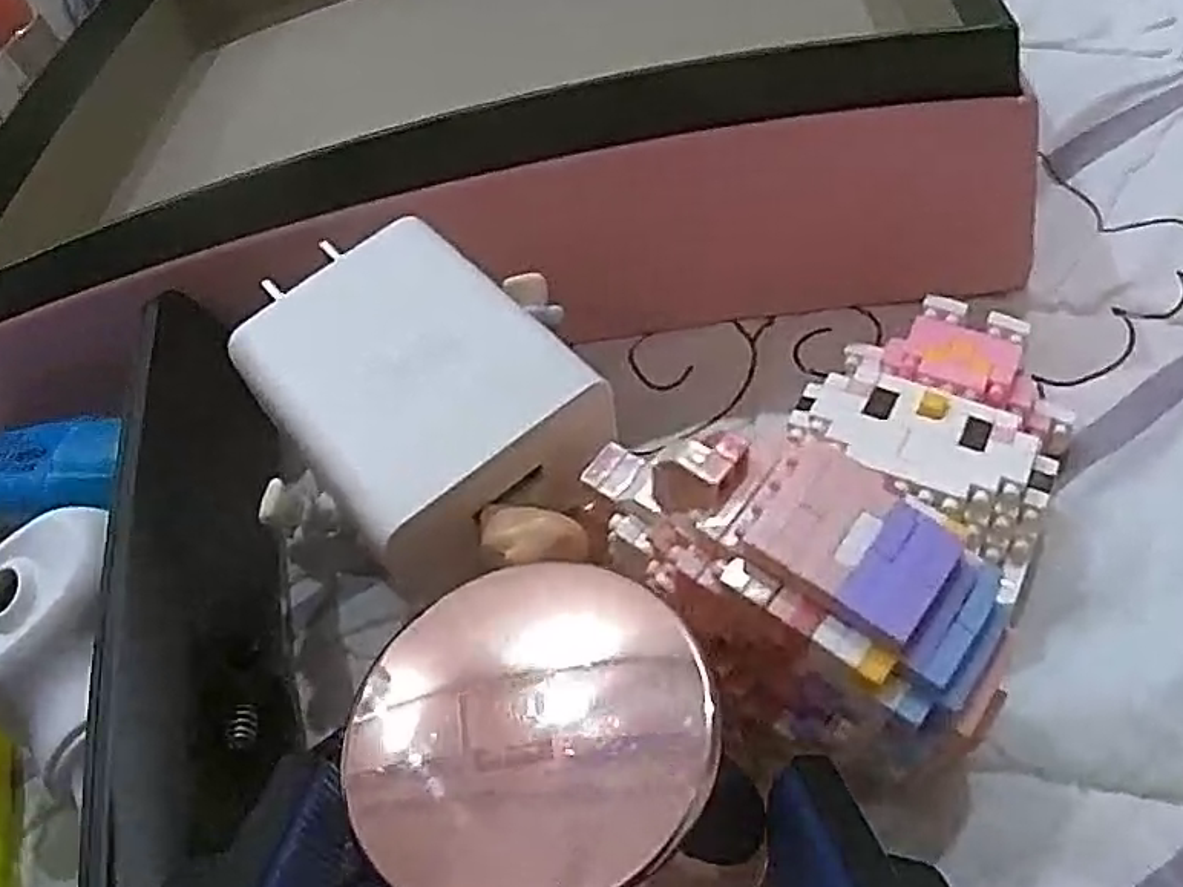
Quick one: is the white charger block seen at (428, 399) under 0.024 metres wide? no
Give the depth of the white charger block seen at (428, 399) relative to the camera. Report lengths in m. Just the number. 0.131
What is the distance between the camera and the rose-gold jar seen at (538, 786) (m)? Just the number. 0.099
